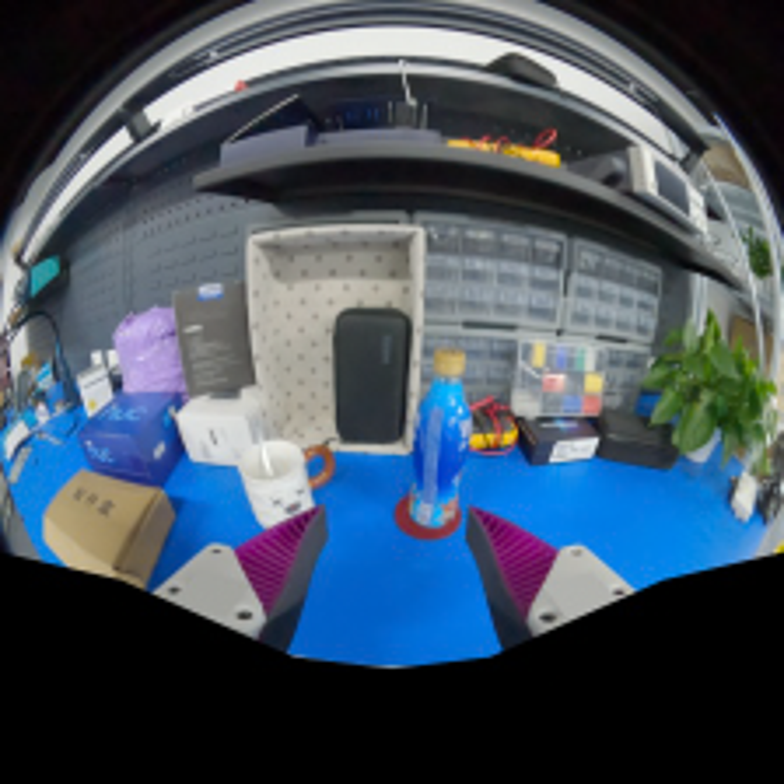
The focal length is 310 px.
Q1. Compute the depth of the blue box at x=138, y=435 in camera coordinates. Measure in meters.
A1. 0.423 m

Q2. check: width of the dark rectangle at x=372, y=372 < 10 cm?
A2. No

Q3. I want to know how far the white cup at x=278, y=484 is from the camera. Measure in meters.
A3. 0.389 m

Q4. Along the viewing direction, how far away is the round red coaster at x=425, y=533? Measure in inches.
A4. 17.9 in

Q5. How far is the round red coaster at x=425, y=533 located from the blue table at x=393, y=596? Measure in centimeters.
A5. 12.6 cm

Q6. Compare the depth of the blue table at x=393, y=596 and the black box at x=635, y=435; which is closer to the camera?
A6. The blue table

